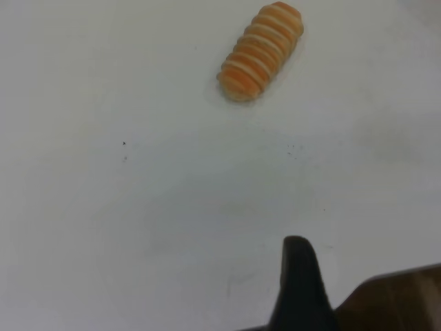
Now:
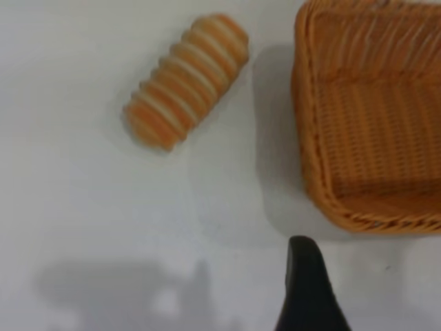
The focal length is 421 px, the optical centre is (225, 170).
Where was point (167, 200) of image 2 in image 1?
[258, 136]
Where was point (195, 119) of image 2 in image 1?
[269, 72]
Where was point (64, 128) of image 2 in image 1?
[183, 103]
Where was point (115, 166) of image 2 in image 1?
[219, 120]
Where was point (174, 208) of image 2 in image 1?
[264, 140]
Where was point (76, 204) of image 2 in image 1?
[197, 145]
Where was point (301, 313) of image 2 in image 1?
on the gripper
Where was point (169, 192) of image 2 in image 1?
[259, 131]
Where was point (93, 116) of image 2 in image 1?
[200, 93]
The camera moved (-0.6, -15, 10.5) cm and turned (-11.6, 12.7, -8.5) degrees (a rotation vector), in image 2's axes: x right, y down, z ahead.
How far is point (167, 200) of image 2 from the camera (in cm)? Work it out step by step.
In image 1: (258, 136)
Lens distortion: small
Corrected for the turn = (258, 136) rotated by (11.6, -12.7, 8.5) degrees = (175, 45)
Shift in y = 45 - 200 = -155 px
Pixels from centre = 45 - 170 = -125 px
Depth = (focal length · move down - pixels from centre · move ahead) / shift = (421 · (-15) - (-125) · 10.5) / (-155) = (-6315 - (-1312.5)) / (-155) = -5002.5 / (-155) = 32.3 cm
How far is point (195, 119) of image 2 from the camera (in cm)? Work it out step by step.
In image 1: (269, 72)
Lens distortion: small
Corrected for the turn = (269, 72) rotated by (11.6, -12.7, 8.5) degrees = (197, -22)
Shift in y = -22 - 119 = -141 px
Pixels from centre = -22 - 170 = -192 px
Depth = (focal length · move down - pixels from centre · move ahead) / shift = (421 · (-15) - (-192) · 10.5) / (-141) = (-6315 - (-2016)) / (-141) = -4299 / (-141) = 30.5 cm
